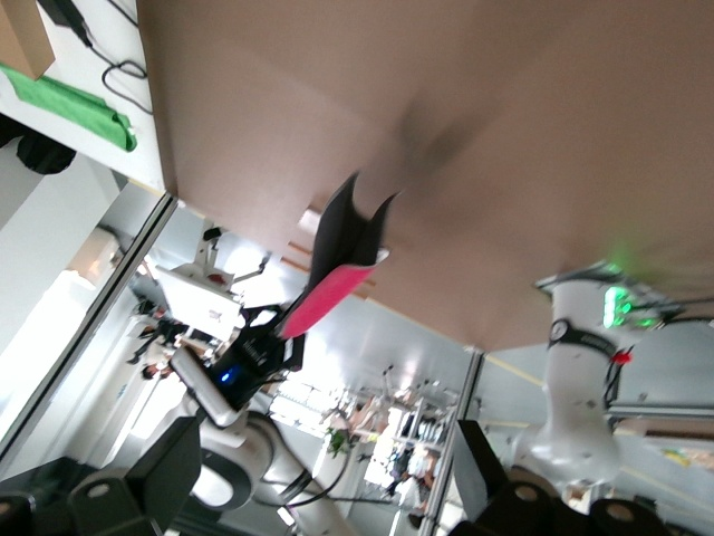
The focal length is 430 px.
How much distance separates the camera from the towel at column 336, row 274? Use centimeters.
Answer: 53.9
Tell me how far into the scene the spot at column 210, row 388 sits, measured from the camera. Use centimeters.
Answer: 57.6
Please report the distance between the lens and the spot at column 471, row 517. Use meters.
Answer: 0.107
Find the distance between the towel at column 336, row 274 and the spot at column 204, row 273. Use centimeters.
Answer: 206.4
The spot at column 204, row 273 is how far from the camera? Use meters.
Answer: 2.423
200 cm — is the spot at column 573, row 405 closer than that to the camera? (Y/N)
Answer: Y.
